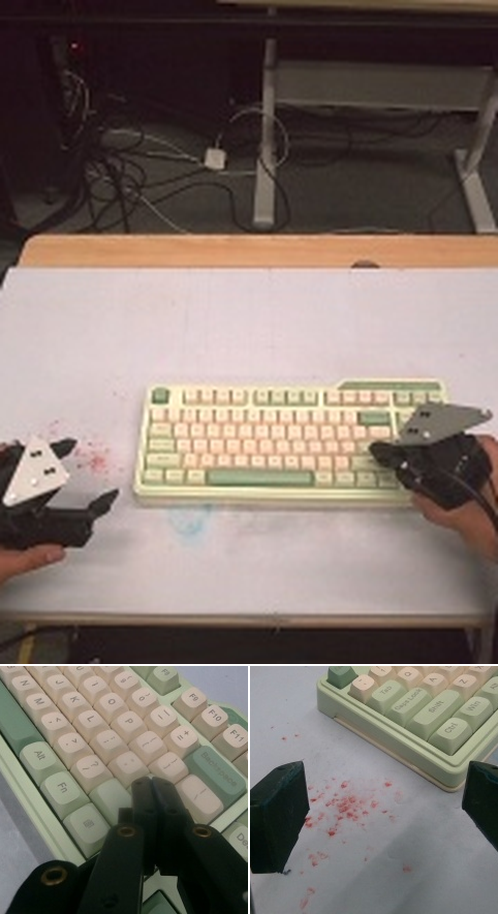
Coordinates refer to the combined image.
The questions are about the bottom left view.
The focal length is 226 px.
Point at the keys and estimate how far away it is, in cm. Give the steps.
Location: (169, 767)
Opposite edges: (160, 757), (178, 781)
Size in the image = √((178 - 160)² + (781 - 757)²) = 30 px
True size ≈ 1.7 cm
Depth = focal length × true size / size in the image = 226 × 1.7 / 30 = 12.8 cm
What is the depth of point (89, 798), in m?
0.119
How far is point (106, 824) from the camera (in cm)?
10.9
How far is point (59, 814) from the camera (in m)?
0.113
